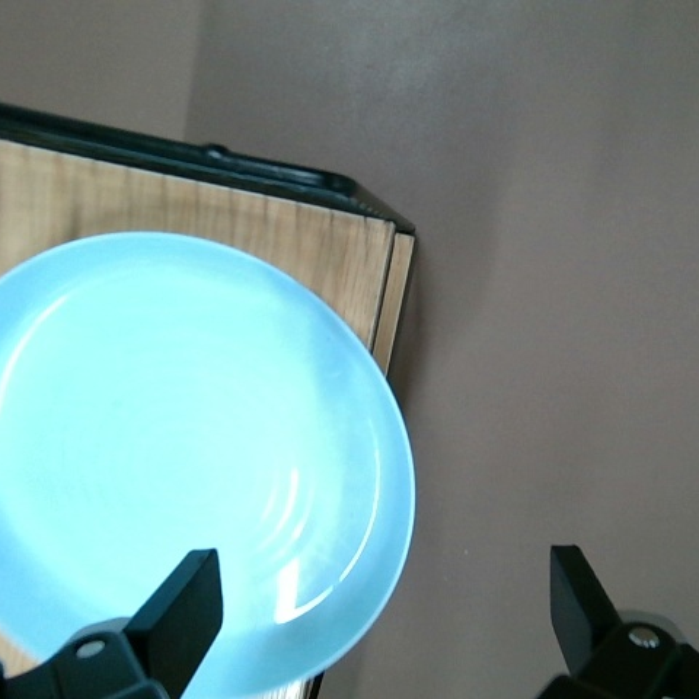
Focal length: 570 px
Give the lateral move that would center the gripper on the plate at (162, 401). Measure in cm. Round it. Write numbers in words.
Left by nine centimetres
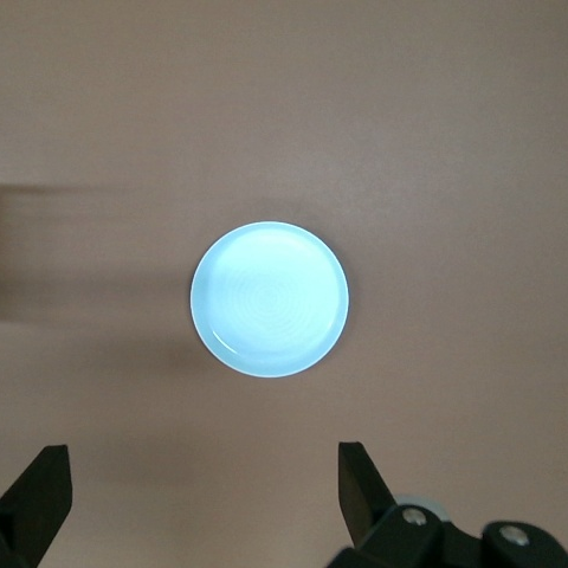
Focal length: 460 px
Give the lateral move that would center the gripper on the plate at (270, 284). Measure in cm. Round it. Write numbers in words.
Right by six centimetres
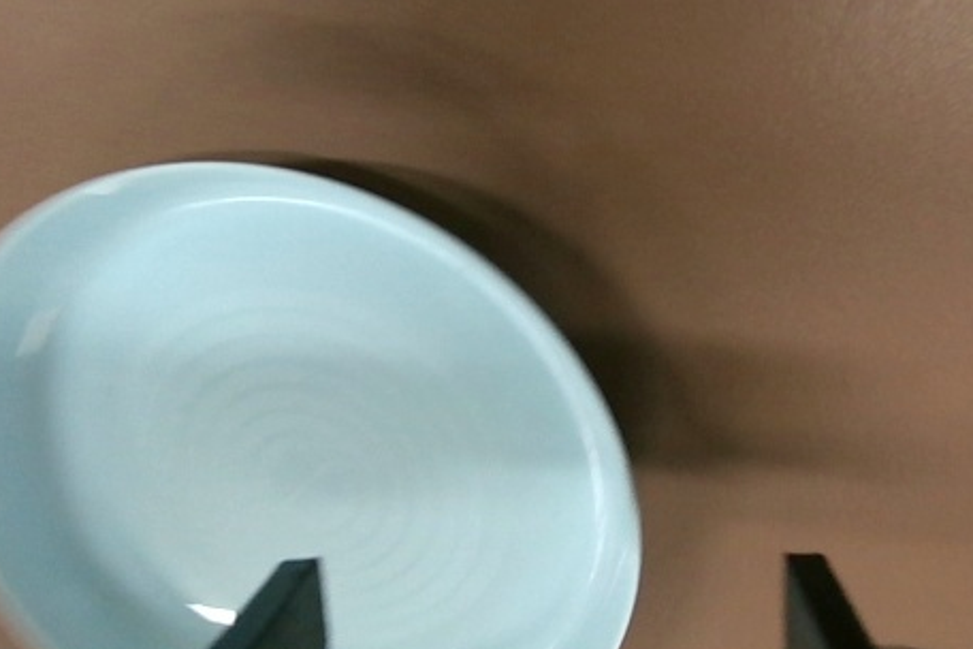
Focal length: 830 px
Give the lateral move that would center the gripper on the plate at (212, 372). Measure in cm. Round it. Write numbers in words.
Left by nine centimetres
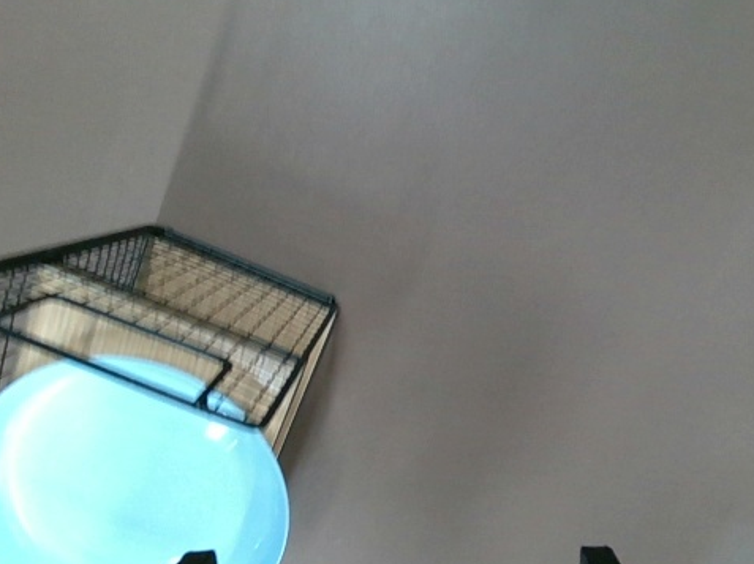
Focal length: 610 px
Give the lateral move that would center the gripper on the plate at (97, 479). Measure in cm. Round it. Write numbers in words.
Left by nineteen centimetres
